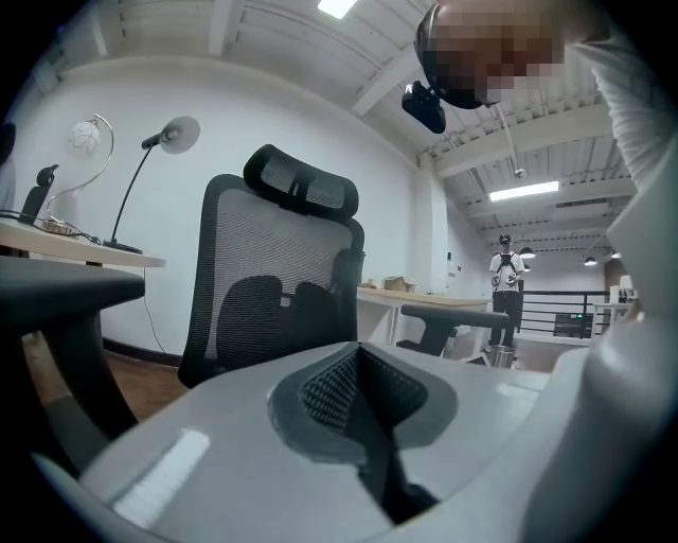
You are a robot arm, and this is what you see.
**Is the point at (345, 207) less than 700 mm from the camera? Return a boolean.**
true

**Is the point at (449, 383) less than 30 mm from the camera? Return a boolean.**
false

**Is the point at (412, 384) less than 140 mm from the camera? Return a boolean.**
true

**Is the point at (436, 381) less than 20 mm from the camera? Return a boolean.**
false

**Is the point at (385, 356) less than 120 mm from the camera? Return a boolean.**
true

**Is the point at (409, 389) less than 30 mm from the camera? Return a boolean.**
false

